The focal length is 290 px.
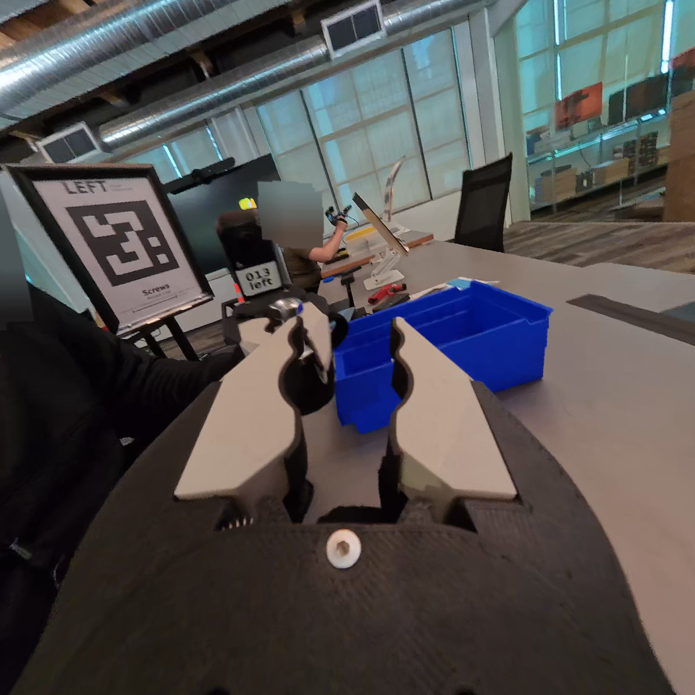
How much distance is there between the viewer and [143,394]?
405 mm

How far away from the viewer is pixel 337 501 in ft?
1.09

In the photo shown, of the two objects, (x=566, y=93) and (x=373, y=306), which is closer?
(x=373, y=306)

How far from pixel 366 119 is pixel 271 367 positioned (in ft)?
18.17

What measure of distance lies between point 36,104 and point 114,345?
3.98 m

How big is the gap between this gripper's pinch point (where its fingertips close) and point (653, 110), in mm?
6288

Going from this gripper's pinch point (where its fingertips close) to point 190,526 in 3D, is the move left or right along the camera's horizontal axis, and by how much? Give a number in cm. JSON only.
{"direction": "left", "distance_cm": 3.1}

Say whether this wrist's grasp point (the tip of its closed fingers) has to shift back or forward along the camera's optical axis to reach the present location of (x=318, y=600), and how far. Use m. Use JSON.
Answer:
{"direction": "back", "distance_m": 0.109}

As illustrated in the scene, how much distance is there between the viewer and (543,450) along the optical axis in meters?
0.07

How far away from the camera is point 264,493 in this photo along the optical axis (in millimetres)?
66

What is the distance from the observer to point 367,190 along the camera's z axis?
15.695 ft

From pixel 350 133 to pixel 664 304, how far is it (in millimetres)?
5155

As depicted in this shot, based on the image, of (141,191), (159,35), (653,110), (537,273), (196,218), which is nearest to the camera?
(141,191)

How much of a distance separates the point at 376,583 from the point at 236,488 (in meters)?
0.03

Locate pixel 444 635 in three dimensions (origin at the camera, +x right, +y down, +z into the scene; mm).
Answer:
(13, 40, 41)

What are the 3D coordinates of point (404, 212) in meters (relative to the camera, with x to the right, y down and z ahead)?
(0.942, -2.220, 4.788)

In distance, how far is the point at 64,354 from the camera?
1.047 feet

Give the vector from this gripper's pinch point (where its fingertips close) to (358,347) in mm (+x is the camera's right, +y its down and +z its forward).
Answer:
(22, 15, 417)

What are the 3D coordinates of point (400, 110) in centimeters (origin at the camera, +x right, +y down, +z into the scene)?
(80.5, -357.1, 439.5)

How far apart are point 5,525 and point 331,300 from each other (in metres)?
1.16

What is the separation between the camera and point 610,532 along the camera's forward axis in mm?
226

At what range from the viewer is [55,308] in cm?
33.8

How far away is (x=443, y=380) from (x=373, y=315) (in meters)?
0.47

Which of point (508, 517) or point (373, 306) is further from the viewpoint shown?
point (373, 306)

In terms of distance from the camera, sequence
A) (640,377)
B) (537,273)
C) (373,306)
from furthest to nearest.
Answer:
1. (373,306)
2. (537,273)
3. (640,377)

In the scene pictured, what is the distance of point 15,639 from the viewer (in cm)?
18.2

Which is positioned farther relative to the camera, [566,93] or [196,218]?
[566,93]
